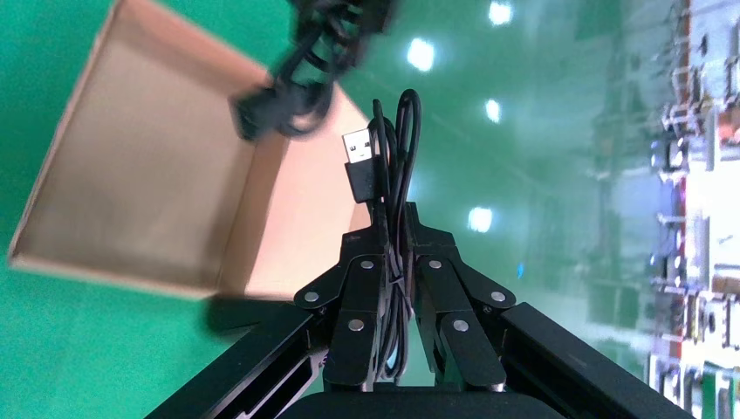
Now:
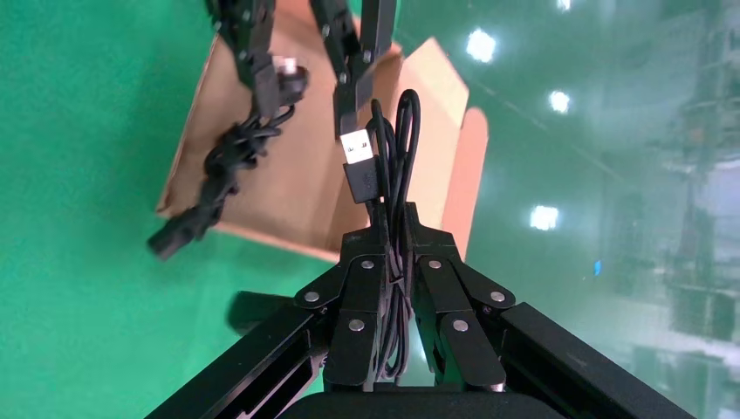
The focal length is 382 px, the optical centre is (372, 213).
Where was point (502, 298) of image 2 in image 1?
on the gripper
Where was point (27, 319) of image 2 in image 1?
out of view
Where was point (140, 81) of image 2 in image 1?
out of view
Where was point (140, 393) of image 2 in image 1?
out of view
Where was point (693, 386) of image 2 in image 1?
hidden
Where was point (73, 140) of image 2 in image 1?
out of view
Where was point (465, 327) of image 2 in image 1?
on the gripper
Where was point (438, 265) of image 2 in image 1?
on the gripper
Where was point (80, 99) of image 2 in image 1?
out of view
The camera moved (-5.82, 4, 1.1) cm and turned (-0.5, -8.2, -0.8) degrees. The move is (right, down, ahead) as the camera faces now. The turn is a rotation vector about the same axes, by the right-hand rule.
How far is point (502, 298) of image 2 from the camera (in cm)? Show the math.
In image 1: it moves with the camera, so can't triangulate
Estimated depth ≈ 10.1 cm
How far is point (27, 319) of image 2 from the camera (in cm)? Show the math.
In image 1: out of view, so can't triangulate
Estimated depth ≈ 27.3 cm
